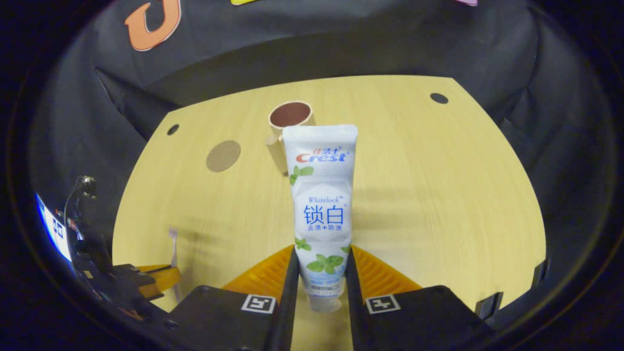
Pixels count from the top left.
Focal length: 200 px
**Pixel column 194, row 269: more than 47 centimeters from the lens or not?
(A) Yes (B) No**
B

**I want to know how far pixel column 399, row 153 is from pixel column 403, row 153. Give it in cm.**
0.8 centimeters

**Pixel column 356, row 236 from pixel column 370, row 237, distance?
(A) 4.0 centimeters (B) 2.2 centimeters**
B

